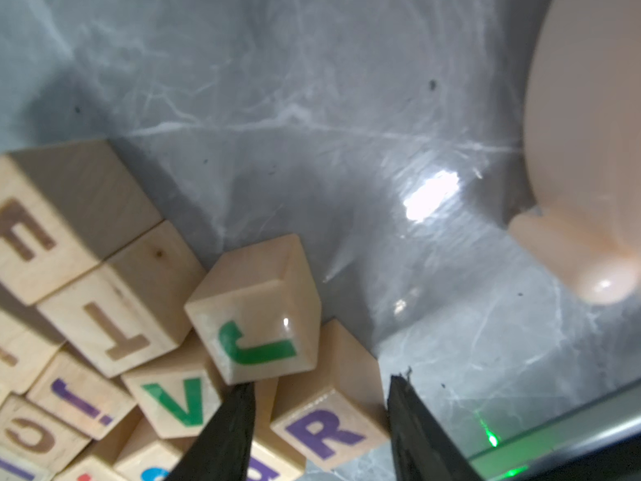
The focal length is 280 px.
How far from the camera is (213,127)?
82 millimetres

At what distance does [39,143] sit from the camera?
0.09 meters

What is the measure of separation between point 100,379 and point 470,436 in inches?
6.00

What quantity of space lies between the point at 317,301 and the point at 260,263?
0.03m

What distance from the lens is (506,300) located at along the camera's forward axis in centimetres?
10.2

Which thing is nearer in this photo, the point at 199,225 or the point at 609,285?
the point at 609,285

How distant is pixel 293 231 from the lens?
9.4 cm

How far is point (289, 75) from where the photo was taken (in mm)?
76

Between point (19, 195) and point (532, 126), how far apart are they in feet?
0.42

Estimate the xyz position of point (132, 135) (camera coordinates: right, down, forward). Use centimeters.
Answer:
(-5.9, -3.1, 8.3)

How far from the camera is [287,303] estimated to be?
0.239 feet

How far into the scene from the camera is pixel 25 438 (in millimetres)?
97

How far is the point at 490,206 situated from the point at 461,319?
4.1cm

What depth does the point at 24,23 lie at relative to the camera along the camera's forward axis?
0.07 meters

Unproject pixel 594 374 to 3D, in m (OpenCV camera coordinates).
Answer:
(0.108, 0.050, 0.115)

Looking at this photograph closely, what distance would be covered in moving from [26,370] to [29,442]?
0.122 ft

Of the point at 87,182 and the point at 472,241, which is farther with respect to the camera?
the point at 472,241

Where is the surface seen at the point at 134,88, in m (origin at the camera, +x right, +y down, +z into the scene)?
(-0.055, -0.042, 0.078)

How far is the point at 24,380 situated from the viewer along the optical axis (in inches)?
3.37

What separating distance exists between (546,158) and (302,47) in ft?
0.23

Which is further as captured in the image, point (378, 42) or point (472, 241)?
point (472, 241)
